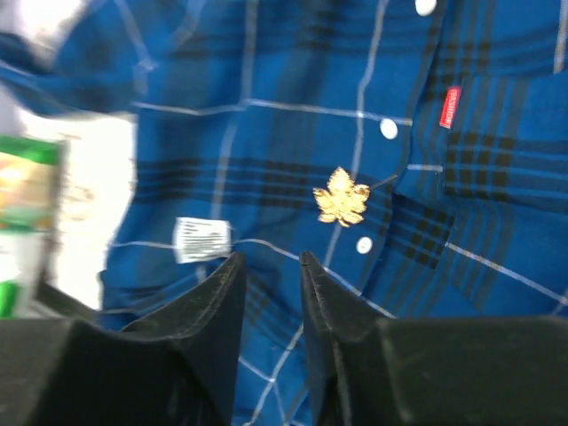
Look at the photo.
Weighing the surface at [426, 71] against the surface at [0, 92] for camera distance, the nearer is the surface at [426, 71].
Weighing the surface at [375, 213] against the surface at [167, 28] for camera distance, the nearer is the surface at [375, 213].
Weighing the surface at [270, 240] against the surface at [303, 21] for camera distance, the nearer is the surface at [303, 21].
